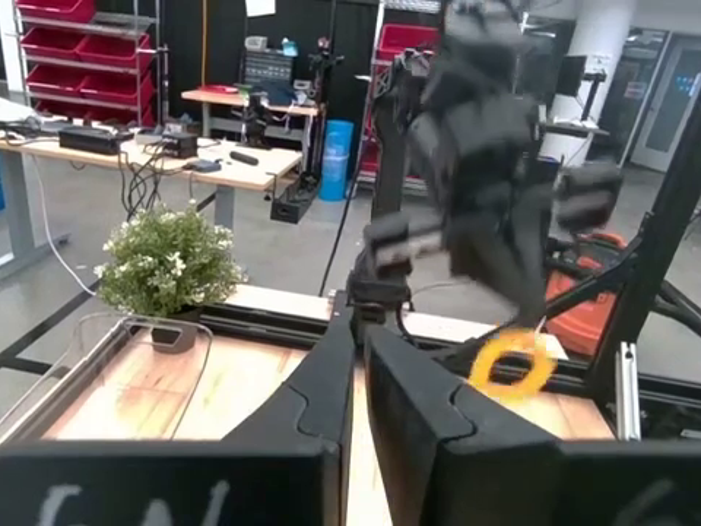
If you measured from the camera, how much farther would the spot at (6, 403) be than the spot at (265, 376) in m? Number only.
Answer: 0.93
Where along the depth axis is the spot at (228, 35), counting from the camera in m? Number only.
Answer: 4.44
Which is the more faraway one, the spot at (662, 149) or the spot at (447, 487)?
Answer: spot at (662, 149)
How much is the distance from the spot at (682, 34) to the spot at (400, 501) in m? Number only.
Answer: 5.82
